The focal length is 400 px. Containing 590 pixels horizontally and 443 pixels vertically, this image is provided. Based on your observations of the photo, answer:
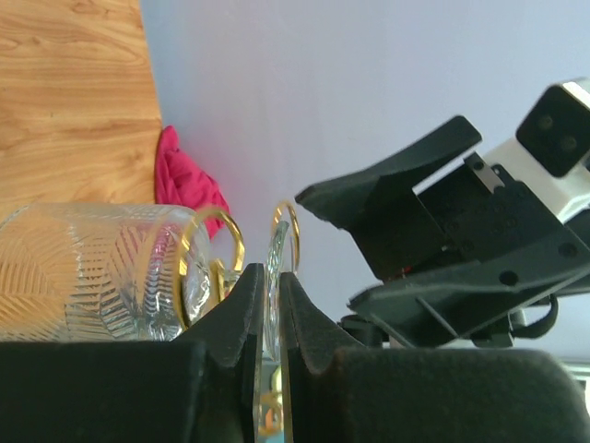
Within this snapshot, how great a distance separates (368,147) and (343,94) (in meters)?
0.107

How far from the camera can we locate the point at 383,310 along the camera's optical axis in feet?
0.619

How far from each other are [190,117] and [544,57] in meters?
0.633

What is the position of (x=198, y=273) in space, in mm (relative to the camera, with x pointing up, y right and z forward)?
(-20, -38, 154)

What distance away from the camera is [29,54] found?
0.457 metres

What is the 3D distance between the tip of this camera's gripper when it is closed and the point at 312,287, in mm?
731

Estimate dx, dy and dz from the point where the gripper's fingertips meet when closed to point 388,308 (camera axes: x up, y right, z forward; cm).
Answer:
(-2.1, 5.3, 4.0)

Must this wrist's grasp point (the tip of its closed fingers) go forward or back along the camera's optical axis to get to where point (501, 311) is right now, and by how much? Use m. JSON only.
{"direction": "forward", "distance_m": 0.065}

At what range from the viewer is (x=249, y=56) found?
74.6cm

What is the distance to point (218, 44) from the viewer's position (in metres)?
0.749

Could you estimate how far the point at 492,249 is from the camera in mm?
232

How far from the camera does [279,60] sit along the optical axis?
2.422ft

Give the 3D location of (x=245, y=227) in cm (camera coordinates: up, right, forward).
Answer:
(-1.3, -10.7, 85.5)

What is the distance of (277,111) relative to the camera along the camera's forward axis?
767 mm

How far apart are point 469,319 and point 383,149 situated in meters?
0.570

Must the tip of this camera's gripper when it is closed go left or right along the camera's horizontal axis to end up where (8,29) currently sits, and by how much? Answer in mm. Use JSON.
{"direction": "left", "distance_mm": 316}

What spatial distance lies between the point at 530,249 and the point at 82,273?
0.207 metres

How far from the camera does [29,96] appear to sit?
45.4 cm

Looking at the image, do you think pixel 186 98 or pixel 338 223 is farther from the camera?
pixel 186 98

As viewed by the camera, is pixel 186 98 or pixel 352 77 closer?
pixel 352 77

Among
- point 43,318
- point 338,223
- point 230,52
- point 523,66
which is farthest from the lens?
point 230,52

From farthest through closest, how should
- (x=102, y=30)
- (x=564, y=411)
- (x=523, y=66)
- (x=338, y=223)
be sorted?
(x=523, y=66) → (x=102, y=30) → (x=338, y=223) → (x=564, y=411)

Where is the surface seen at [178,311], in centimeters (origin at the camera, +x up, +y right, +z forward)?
(-3.2, -4.2, 14.0)

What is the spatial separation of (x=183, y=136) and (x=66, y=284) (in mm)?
714

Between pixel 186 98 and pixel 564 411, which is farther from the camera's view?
pixel 186 98

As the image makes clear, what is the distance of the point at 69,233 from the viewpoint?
0.502 ft

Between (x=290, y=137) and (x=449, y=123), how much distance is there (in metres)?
0.548
